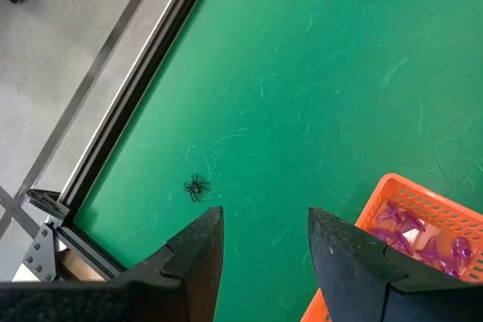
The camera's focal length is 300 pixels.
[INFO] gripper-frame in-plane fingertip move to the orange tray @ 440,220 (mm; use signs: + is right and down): [+168, +78]
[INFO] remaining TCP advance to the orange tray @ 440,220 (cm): 13.5
